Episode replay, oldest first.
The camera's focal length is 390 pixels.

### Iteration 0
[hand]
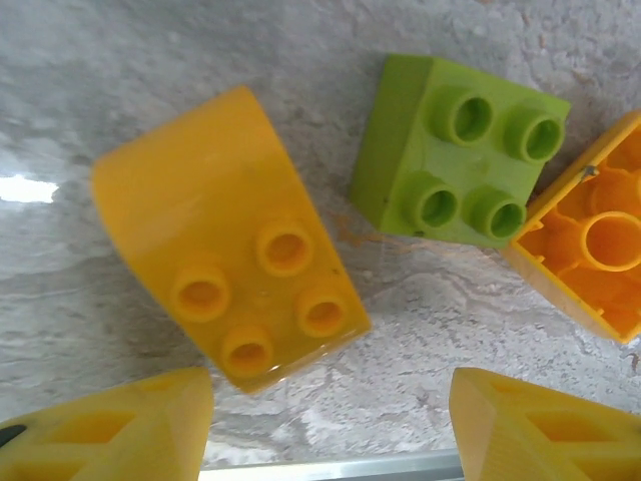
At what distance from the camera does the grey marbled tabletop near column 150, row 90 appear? around 2.7 inches
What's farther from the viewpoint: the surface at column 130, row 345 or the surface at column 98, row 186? the surface at column 130, row 345

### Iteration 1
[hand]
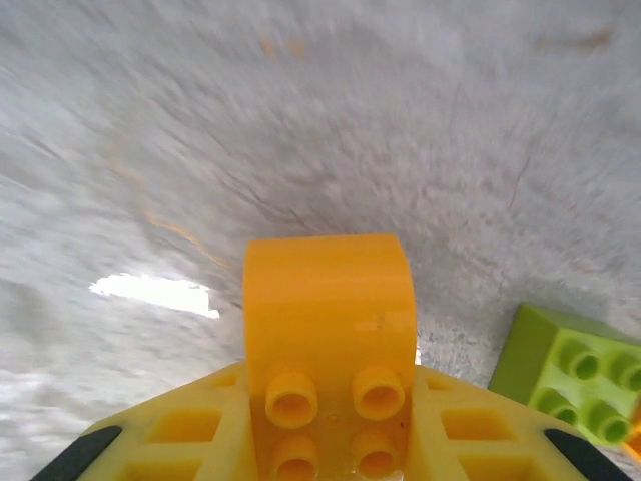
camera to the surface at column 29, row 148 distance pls around 4.0 inches
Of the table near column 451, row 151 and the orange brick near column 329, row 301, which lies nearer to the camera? the orange brick
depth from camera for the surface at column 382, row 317 around 2.9 inches

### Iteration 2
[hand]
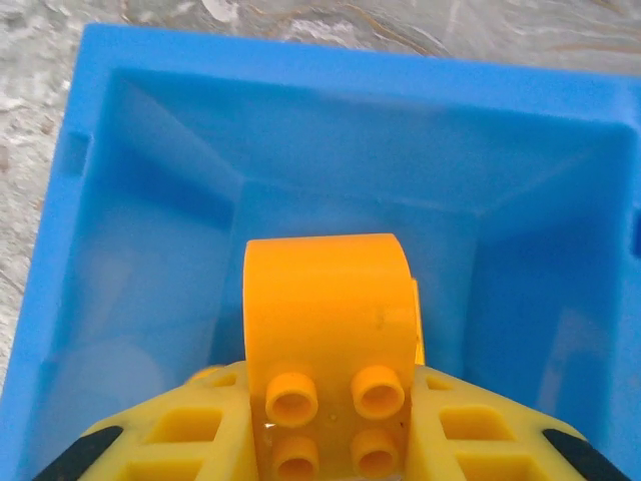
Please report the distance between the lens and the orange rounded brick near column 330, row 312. around 2.8 inches
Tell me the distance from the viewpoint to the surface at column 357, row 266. around 2.9 inches
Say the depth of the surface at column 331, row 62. around 4.0 inches

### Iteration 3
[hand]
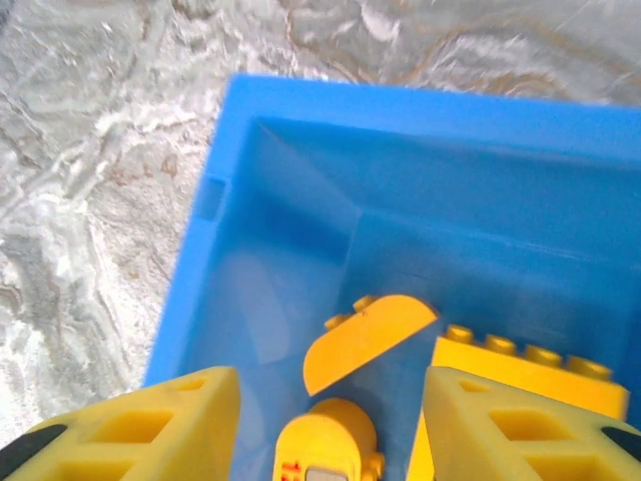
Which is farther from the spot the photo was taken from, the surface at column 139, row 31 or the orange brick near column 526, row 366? the surface at column 139, row 31
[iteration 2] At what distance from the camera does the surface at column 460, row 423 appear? around 2.7 inches
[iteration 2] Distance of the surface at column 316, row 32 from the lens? around 8.6 inches
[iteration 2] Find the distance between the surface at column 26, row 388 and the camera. around 3.9 inches
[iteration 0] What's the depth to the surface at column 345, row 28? around 2.9 inches
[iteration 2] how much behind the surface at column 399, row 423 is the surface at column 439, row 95 around 0.8 inches
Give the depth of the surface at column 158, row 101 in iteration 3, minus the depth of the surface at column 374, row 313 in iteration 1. 7.7 inches
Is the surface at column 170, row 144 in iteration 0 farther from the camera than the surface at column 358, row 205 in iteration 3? no
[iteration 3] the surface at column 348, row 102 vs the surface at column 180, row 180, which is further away the surface at column 180, row 180
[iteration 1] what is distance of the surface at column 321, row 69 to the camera around 4.1 inches
